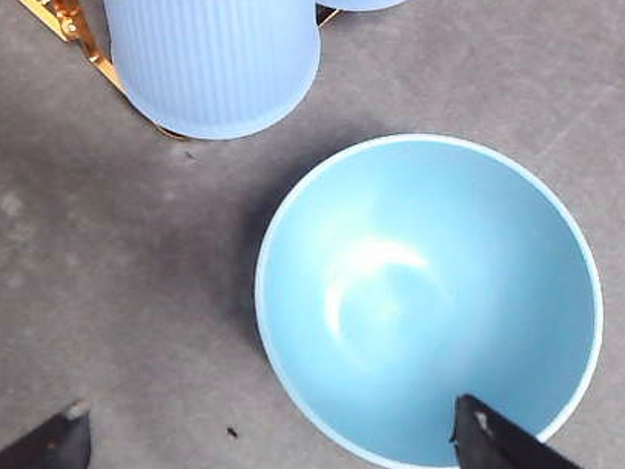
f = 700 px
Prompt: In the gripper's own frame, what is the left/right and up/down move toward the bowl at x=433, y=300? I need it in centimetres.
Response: right: 6.8 cm, then down: 5.3 cm

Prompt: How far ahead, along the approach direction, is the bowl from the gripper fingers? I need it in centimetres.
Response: 16.9 cm

